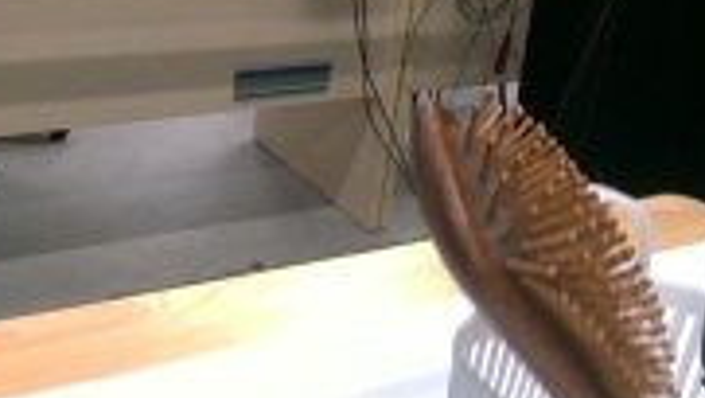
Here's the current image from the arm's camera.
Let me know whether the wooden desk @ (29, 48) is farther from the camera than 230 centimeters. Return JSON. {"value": false}
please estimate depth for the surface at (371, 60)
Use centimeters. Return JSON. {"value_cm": 170.5}
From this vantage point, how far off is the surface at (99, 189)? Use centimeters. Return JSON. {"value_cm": 189.8}
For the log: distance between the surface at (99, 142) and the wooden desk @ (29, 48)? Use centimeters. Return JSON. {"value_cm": 80.6}
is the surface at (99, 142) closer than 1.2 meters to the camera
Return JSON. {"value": false}
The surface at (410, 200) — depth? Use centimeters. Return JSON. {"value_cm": 200.5}
